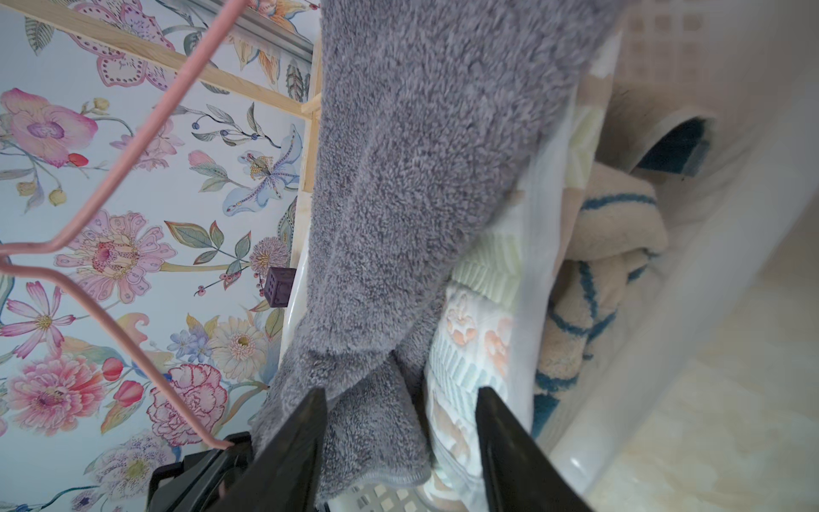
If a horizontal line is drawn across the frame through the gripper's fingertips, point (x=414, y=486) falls below it.
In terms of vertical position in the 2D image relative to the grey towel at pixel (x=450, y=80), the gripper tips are further down.
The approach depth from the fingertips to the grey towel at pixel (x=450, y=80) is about 4.2 cm.
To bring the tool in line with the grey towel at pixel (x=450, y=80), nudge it right.
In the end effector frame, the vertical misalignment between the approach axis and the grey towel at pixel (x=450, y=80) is 9.1 cm up.
